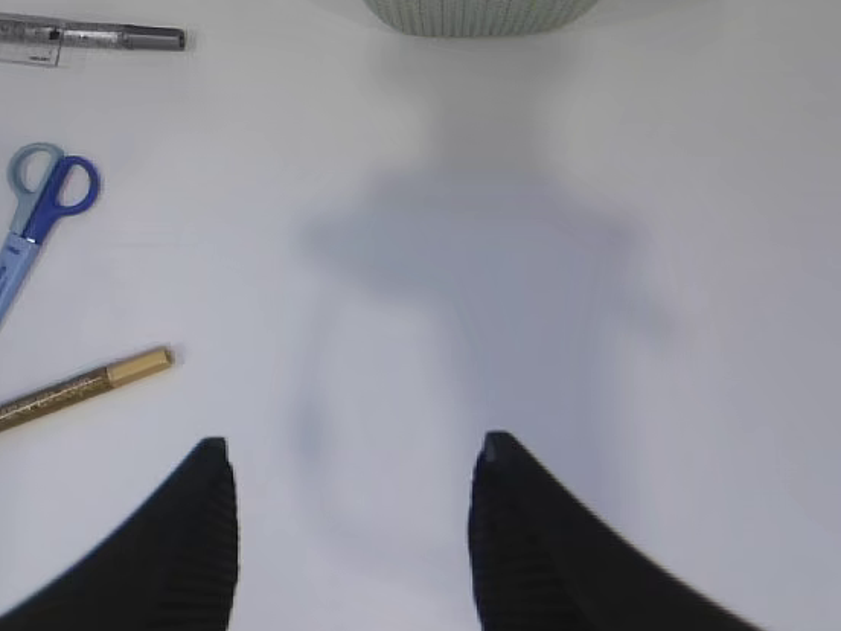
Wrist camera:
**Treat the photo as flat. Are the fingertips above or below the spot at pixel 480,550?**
Above

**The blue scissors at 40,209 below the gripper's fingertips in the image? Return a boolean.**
False

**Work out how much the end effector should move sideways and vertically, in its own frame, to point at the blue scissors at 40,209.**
0.170 m left; 0.058 m down

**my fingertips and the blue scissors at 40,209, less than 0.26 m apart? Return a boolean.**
False

